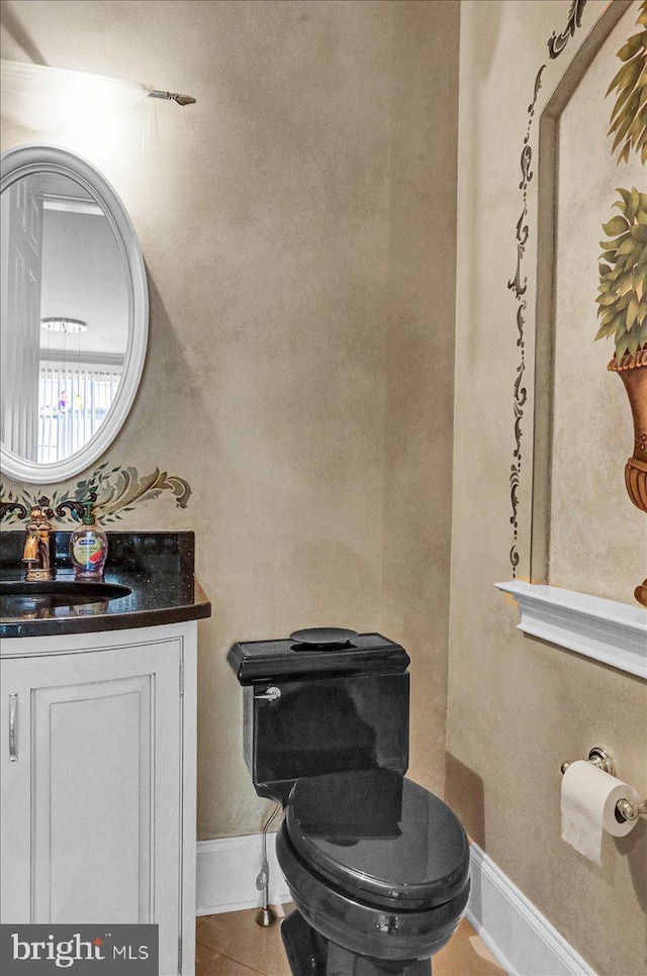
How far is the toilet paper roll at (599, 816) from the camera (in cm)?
125.0
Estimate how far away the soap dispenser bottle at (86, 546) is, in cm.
172.8
